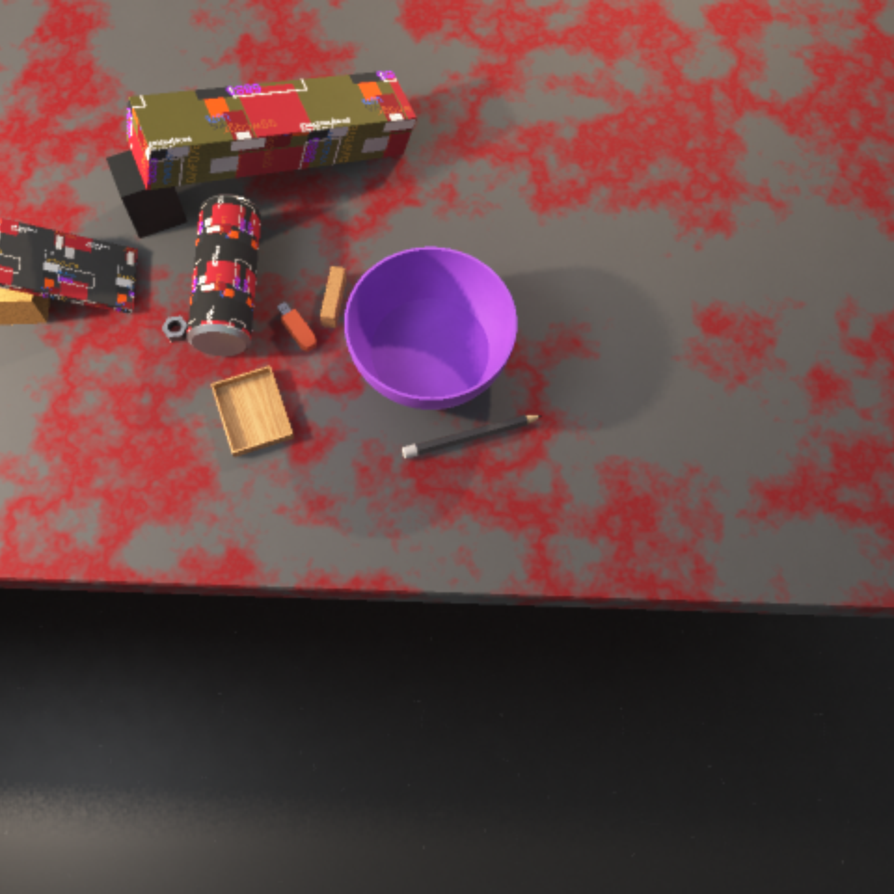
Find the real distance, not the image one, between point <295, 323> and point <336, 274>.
Approximately 57 mm
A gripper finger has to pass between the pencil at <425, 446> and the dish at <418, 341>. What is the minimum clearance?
Approximately 23 mm
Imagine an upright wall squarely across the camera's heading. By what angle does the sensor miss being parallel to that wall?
Approximately 68 degrees
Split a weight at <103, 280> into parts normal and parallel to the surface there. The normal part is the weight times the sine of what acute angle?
Approximately 61 degrees
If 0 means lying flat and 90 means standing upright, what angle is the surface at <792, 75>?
Approximately 0 degrees
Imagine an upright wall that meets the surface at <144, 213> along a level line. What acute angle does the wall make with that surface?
Approximately 0 degrees
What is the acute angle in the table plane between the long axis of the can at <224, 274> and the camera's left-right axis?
Approximately 90 degrees
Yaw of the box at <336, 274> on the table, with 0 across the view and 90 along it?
Approximately 81 degrees
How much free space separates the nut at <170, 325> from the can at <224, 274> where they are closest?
Approximately 9 mm
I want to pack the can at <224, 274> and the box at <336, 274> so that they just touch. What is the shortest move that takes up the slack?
Approximately 57 mm
